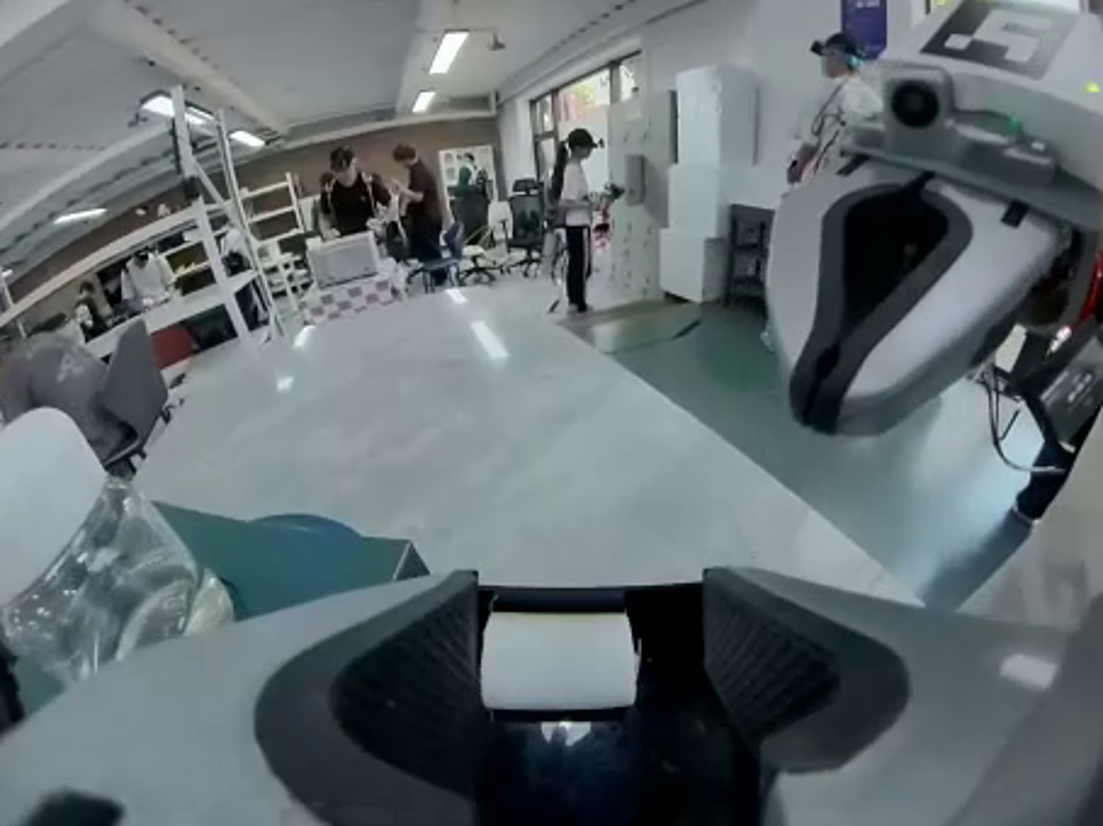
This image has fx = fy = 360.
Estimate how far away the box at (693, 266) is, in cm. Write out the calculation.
True span ≈ 49.1 cm
Edge pixels: (693, 236), (693, 300)
Apparent span = 300 - 236 = 64 px
Depth = focal length · true span / apparent span = 360 · 49.1 / 64 = 276.2 cm
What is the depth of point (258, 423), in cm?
39.2
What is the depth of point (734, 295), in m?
2.720
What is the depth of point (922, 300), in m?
0.076
